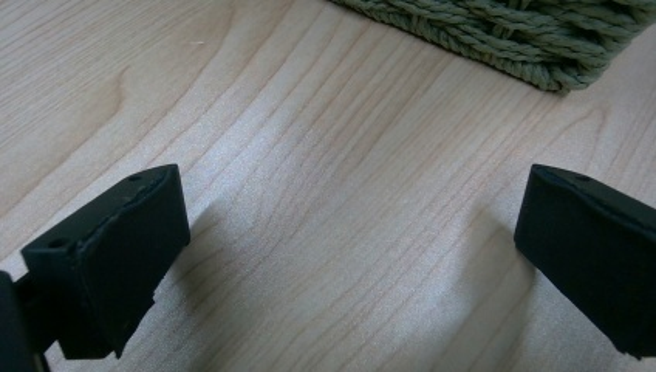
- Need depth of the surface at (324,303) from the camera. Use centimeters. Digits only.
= 8.9
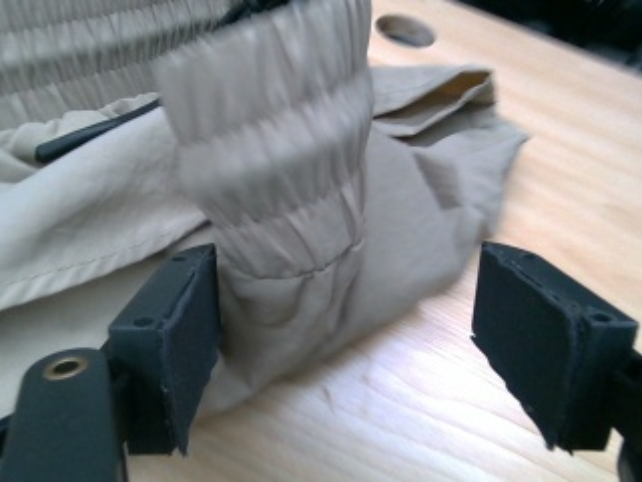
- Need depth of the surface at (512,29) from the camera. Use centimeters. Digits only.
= 39.1
